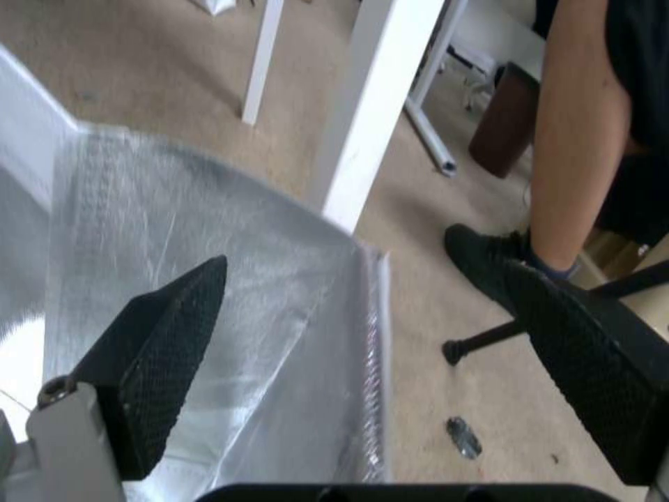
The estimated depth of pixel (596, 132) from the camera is 544 mm.
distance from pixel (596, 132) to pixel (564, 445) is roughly 378 mm
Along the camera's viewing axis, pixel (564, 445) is 525 mm out.
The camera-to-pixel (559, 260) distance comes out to 660 mm.
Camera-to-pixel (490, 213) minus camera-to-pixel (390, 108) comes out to 859 mm.
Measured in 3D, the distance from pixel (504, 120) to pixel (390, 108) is 1273 mm.
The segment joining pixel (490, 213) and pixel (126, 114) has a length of 961 mm.
